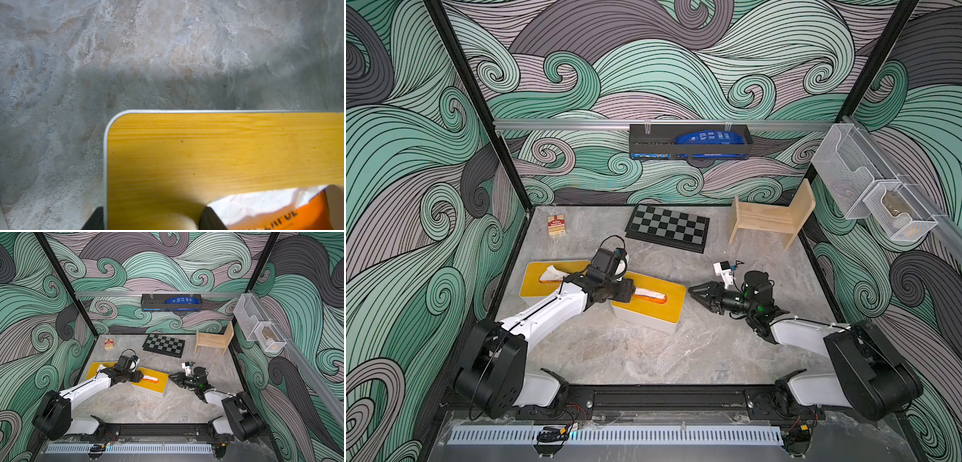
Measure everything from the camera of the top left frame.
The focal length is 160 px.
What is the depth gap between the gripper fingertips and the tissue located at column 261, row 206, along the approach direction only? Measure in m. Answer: 0.006 metres more.
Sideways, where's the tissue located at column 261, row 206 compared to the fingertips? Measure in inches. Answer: Looks like 2.6 inches right.
